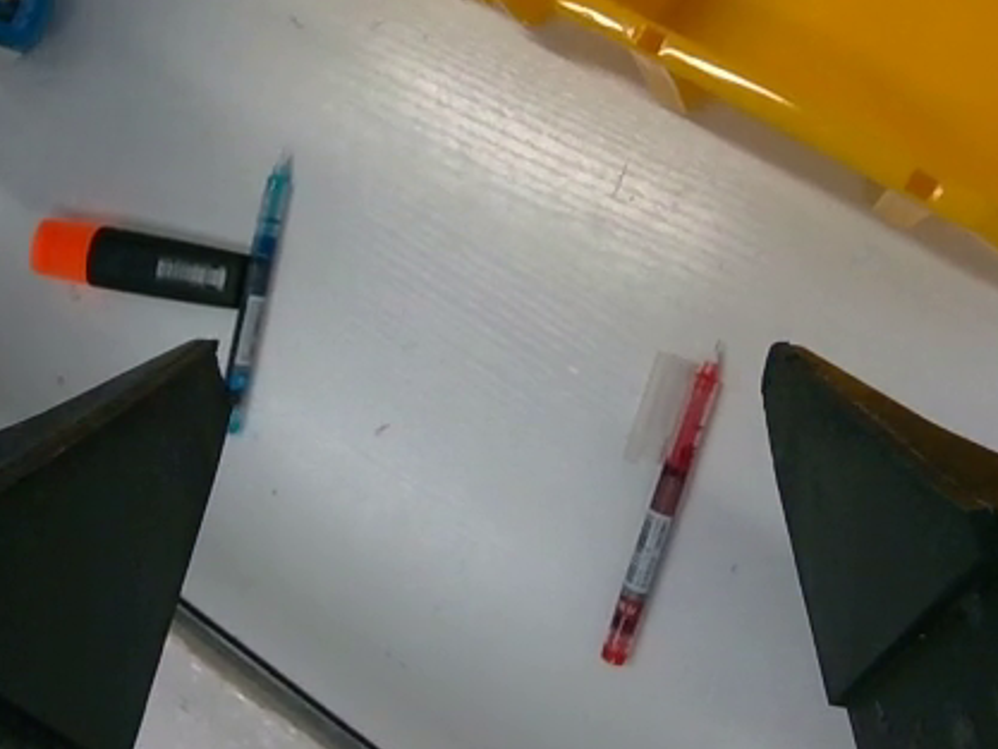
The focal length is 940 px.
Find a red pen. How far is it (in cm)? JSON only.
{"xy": [659, 525], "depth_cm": 34.1}
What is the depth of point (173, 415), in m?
0.128
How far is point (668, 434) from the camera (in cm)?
34.7
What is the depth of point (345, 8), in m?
0.401
